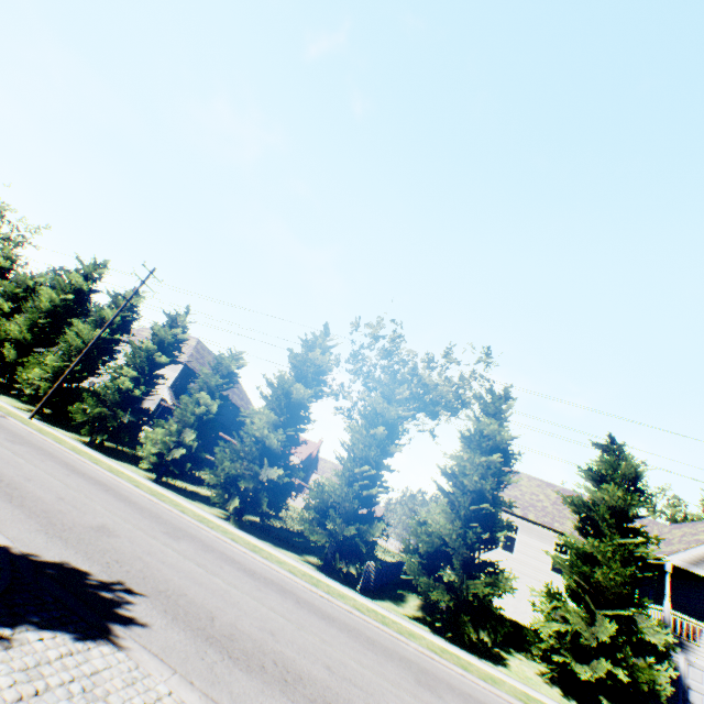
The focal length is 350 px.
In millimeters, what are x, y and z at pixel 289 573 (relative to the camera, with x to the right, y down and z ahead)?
(-2211, 7886, 12523)

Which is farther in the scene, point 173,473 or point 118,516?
point 173,473

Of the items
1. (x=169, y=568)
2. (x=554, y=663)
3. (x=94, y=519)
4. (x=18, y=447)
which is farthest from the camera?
(x=554, y=663)

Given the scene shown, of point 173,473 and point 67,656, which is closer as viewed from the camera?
point 67,656

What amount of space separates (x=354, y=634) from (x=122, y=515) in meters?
7.47

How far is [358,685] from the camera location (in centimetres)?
658

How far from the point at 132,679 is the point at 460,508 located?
577 inches

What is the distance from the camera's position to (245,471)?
60.6ft

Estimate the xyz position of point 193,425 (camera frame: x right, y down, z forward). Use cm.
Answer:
(-943, 434, 2089)

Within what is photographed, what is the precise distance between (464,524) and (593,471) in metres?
6.55

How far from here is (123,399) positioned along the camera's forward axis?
22.8 m

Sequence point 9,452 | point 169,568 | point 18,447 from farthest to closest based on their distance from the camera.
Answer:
point 18,447 → point 9,452 → point 169,568

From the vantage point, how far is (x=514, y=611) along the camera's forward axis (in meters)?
22.3

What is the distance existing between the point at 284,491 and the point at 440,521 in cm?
847

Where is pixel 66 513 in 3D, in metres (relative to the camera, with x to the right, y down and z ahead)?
(-6.85, 3.87, 8.45)

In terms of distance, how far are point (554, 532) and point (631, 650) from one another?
10.9 meters

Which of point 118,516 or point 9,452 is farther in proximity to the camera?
point 9,452

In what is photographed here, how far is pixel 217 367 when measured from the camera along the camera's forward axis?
22.4m

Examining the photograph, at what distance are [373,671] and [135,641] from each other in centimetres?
536

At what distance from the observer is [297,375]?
70.3ft

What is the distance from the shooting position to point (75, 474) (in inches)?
500

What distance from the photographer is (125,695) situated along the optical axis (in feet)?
12.3

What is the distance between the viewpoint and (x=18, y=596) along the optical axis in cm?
454
